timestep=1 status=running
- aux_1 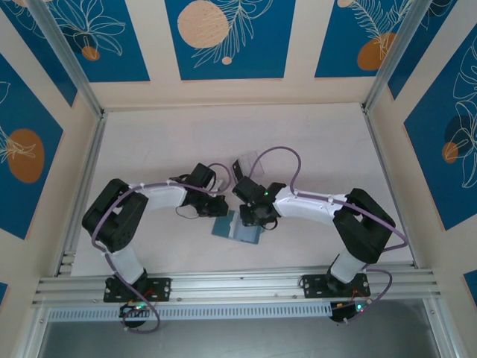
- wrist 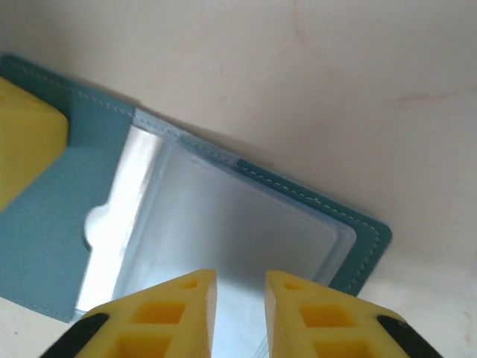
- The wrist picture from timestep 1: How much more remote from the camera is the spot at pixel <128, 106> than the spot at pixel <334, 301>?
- roughly 0.040 m
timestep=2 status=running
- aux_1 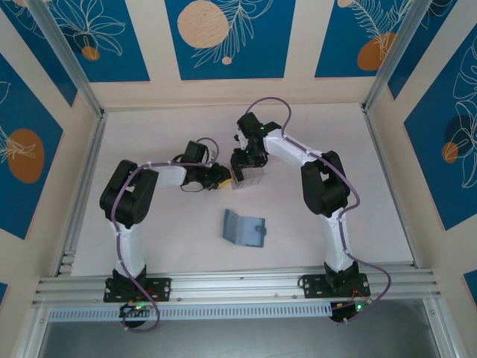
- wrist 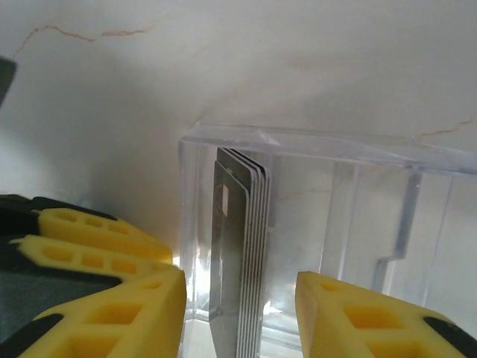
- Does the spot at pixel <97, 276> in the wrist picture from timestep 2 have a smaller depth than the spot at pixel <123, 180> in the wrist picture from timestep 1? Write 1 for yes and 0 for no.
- 1
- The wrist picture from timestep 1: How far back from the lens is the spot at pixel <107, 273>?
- roughly 0.132 m
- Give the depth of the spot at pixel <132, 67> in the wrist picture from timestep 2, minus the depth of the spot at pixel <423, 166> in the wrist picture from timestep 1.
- 0.048 m
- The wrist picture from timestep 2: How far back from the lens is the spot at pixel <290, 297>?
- roughly 0.143 m
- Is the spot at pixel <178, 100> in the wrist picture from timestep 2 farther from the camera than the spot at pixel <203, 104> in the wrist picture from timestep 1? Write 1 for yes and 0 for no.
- 1
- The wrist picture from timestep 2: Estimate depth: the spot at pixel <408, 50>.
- roughly 0.109 m
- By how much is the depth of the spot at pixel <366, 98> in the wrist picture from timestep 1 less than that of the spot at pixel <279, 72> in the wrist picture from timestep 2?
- 0.030 m
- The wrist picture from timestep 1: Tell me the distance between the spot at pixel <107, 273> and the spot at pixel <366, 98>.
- roughly 0.128 m
